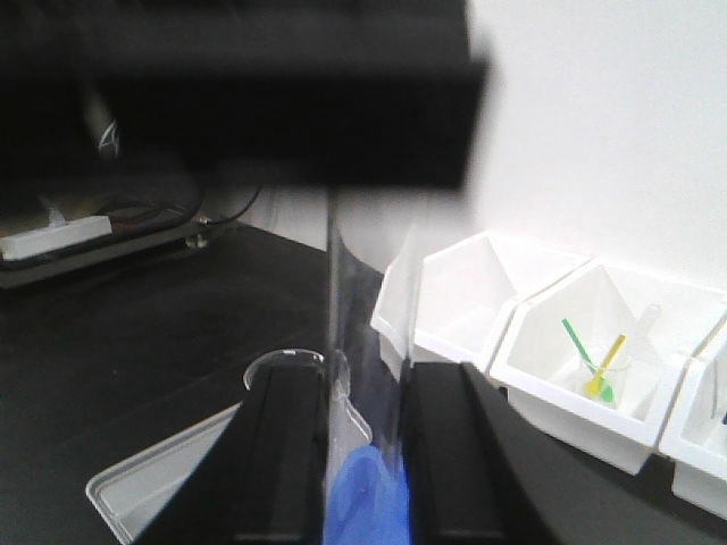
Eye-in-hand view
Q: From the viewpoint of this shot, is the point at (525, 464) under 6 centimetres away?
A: No
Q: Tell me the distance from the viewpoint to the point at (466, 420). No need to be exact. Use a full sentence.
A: The distance between the lens and the point at (466, 420) is 9 centimetres.
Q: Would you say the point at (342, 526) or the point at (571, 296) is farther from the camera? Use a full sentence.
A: Checking the point at (342, 526) against the point at (571, 296), the farther from the camera turns out to be the point at (571, 296).
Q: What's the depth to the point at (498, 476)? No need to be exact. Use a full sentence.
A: In this image, the depth of the point at (498, 476) is roughly 8 centimetres.
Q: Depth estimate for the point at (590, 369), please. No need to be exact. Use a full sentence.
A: The point at (590, 369) has a depth from the camera of 59 centimetres.
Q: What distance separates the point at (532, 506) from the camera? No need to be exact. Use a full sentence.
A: The point at (532, 506) lies at roughly 7 centimetres from the camera.
